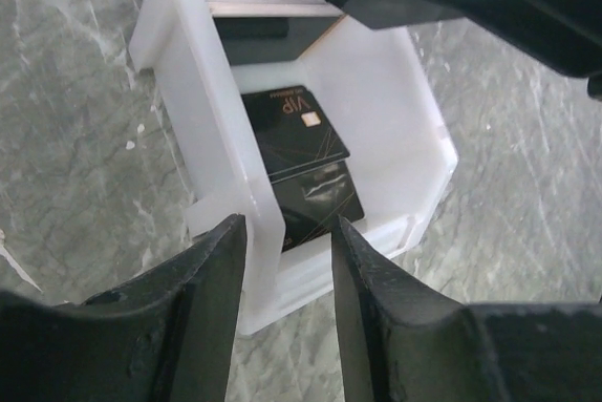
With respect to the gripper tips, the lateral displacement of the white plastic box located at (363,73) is 31 mm right.
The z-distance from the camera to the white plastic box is 237 mm.
